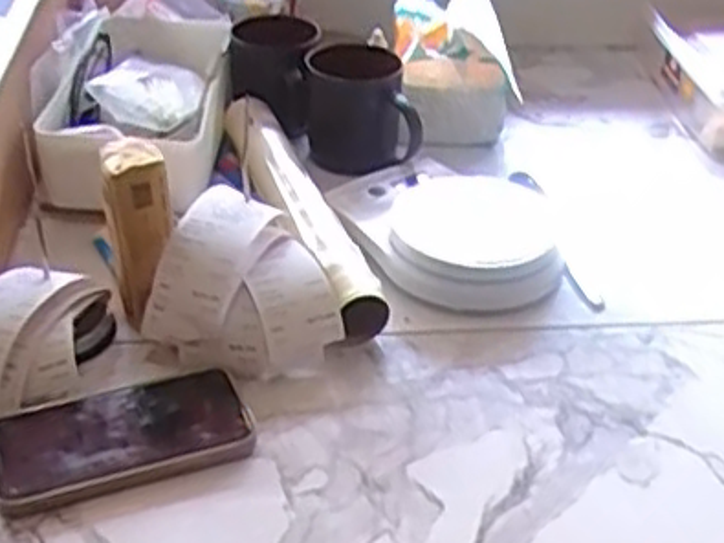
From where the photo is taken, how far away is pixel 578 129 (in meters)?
0.94

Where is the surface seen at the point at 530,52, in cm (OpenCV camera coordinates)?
(16.9, -22.0, 102.3)

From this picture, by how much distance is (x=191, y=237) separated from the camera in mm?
648

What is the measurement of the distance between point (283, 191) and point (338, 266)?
0.09 metres

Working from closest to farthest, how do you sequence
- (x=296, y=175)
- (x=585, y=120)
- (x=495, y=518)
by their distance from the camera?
(x=495, y=518) → (x=296, y=175) → (x=585, y=120)

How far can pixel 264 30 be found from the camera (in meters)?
0.87

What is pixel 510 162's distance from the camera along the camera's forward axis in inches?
35.62

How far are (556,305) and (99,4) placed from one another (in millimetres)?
416

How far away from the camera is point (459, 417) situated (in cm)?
64.5

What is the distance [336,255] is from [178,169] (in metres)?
0.14

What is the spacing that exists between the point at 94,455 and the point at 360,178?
0.32 meters

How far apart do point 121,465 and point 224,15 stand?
0.42 meters

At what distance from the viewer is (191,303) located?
2.128ft

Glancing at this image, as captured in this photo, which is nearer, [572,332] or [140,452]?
[140,452]

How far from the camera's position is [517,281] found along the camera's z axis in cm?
73.6

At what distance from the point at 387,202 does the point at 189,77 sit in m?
0.18

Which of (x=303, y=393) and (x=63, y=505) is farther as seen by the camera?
(x=303, y=393)

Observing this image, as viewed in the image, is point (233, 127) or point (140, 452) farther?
point (233, 127)

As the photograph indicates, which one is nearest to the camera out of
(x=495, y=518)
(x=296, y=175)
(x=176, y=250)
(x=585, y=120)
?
(x=495, y=518)

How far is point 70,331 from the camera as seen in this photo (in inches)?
26.08

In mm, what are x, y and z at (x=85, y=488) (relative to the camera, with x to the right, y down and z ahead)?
(-157, 123, 589)

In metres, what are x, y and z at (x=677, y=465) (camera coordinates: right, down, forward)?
(0.190, 0.117, 0.613)

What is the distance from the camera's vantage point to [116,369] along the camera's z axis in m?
0.68
